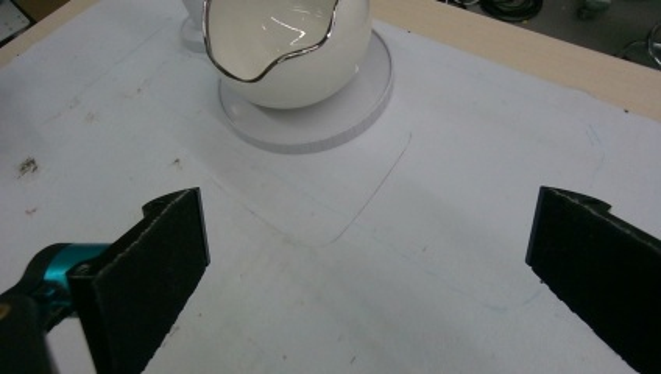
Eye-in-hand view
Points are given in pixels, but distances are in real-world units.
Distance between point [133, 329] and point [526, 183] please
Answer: The distance is about 26.8cm.
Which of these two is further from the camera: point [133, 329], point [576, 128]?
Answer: I think point [576, 128].
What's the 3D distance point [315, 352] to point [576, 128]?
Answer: About 26.4cm, straight-line.
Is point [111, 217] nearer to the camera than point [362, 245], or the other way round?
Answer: I'd say point [362, 245].
